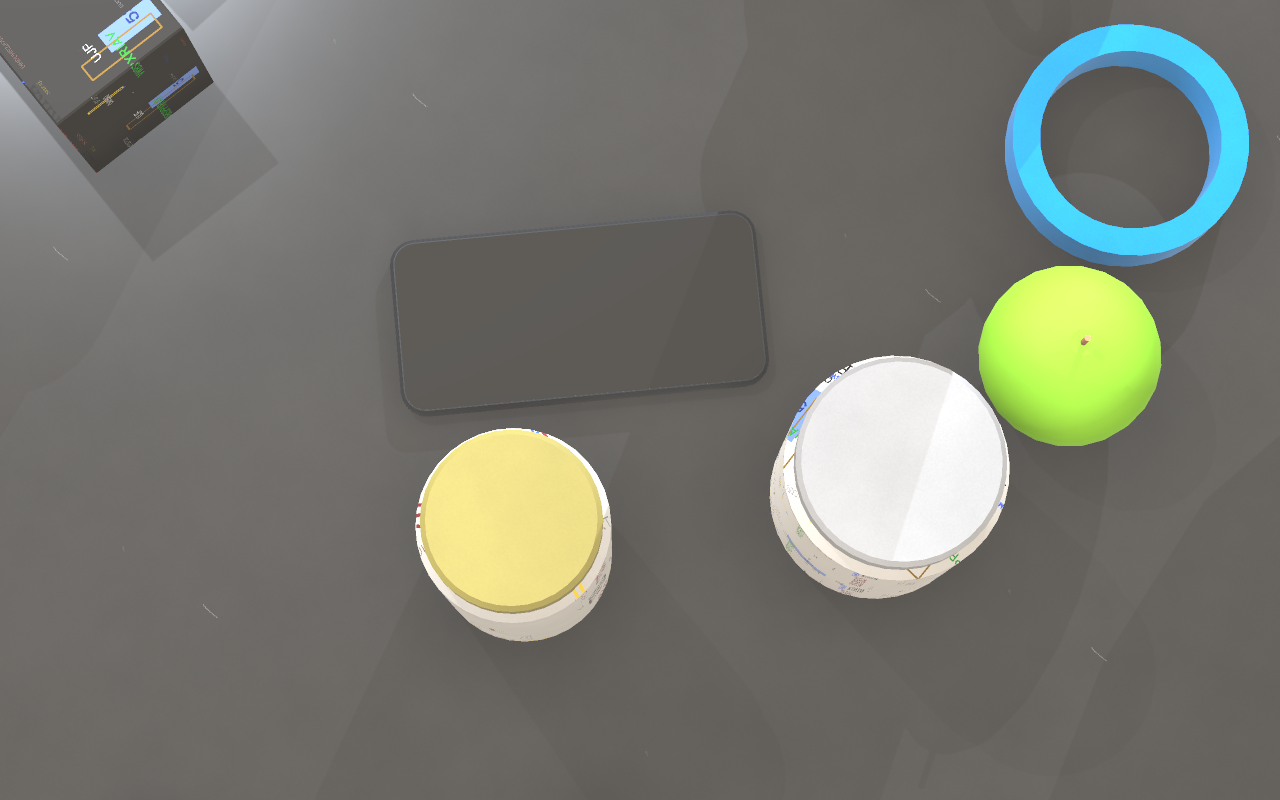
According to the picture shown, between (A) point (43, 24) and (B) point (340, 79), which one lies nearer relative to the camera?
(A) point (43, 24)

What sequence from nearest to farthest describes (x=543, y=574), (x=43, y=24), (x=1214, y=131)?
(x=543, y=574) < (x=43, y=24) < (x=1214, y=131)

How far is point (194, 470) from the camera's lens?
114.6cm

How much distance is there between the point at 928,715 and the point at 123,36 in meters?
0.43

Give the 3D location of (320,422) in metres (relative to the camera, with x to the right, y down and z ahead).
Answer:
(-0.134, 0.009, 1.149)

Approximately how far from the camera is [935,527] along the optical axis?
1021 mm

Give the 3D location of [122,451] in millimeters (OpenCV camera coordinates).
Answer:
(-216, 22, 1146)

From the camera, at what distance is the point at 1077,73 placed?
116.6cm

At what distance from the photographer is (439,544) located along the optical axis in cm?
99.5

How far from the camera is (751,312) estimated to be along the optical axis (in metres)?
1.15

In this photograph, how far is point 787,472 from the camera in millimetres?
1043

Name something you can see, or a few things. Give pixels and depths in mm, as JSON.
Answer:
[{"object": "phone", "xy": [578, 313], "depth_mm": 1148}, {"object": "jar", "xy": [888, 477], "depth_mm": 1024}]

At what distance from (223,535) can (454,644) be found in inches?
4.20

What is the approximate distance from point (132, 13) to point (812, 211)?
0.965ft

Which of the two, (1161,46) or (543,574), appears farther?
(1161,46)

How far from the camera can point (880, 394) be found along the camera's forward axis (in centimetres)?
102.8

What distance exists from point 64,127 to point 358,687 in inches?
10.13

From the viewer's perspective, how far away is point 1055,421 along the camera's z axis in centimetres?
109.7
